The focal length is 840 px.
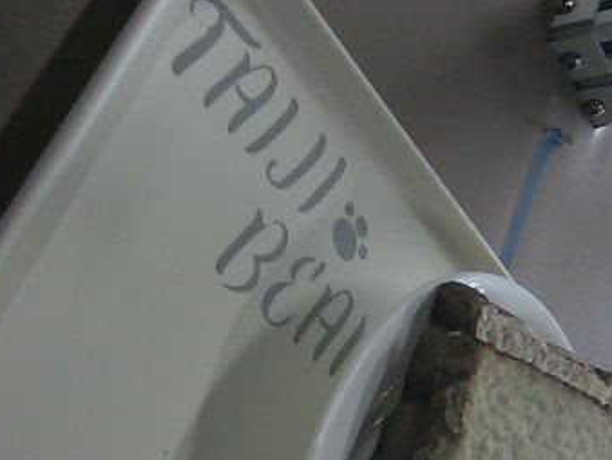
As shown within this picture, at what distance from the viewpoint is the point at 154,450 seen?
0.208 m

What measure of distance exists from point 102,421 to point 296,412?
70 millimetres

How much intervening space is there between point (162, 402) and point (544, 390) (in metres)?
0.116

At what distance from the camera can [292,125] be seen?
0.835 ft

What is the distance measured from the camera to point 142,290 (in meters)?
0.207

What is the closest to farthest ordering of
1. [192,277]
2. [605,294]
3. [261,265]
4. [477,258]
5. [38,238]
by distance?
[38,238]
[192,277]
[261,265]
[477,258]
[605,294]

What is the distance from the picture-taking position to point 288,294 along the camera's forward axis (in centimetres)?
24.9

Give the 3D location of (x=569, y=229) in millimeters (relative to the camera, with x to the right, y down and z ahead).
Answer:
(129, 0, 413)

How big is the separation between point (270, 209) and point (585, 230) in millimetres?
238

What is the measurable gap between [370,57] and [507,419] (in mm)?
129

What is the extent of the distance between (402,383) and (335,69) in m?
0.099

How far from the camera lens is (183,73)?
222 mm

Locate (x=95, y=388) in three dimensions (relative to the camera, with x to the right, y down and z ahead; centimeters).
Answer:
(-4.9, 3.7, 19.5)

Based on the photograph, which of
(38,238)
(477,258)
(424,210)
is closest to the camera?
(38,238)

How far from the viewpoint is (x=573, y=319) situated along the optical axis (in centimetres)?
41.2

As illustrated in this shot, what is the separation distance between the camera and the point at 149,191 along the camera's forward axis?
210mm

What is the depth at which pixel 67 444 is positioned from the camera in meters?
0.189

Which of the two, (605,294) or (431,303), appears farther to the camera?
(605,294)

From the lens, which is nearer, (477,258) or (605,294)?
(477,258)

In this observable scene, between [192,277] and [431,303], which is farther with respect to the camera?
[431,303]

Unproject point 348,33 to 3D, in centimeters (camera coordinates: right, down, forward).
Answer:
(1.4, -6.5, 28.2)

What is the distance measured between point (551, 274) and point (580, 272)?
0.112ft

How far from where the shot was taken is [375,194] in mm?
287
